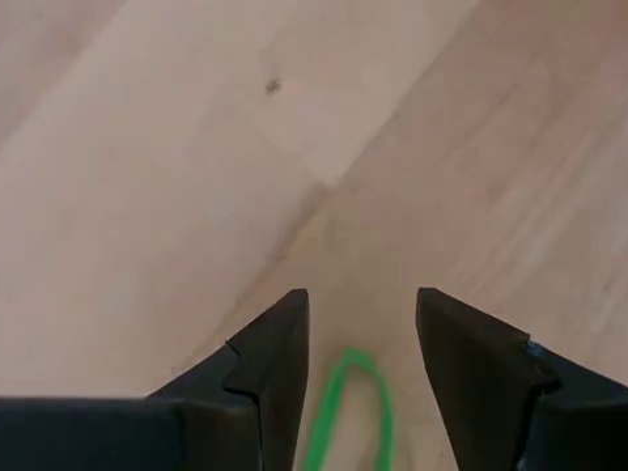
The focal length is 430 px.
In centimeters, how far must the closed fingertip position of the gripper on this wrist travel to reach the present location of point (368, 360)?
3.9

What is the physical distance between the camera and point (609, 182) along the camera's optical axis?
0.148 m

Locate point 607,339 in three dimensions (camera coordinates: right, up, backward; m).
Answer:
(0.104, -0.037, -0.146)

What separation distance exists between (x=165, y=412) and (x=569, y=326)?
0.151 m

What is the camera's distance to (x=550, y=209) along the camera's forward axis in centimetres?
14.7

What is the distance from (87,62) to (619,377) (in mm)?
212

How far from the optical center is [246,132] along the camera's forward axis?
14.2cm

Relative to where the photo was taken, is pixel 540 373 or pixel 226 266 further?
pixel 226 266

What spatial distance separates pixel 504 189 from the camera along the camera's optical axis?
14.6 centimetres

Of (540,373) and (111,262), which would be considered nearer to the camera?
(540,373)

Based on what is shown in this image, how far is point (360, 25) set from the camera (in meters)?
0.146

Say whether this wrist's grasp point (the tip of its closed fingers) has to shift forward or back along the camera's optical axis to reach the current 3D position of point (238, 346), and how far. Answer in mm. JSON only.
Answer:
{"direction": "back", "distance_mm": 36}

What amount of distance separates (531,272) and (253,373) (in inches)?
4.65

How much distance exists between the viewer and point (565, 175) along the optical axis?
0.147m

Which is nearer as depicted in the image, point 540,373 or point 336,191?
point 540,373

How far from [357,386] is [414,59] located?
0.113 m

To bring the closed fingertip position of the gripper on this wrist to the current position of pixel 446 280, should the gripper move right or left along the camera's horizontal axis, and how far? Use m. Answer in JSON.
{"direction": "right", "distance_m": 0.033}

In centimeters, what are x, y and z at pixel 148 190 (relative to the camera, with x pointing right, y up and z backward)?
(-5.4, 1.5, -13.9)

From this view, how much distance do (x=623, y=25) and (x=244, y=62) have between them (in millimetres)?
137

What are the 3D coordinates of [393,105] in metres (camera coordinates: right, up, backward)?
(0.027, 0.045, -0.145)

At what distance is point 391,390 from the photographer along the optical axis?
14.1 centimetres

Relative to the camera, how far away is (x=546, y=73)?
149mm

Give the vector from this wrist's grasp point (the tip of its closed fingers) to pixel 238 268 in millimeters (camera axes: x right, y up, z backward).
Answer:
(-37, 9, -31)

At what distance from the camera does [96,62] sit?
5.52 inches

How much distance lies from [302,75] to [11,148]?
9.8 centimetres
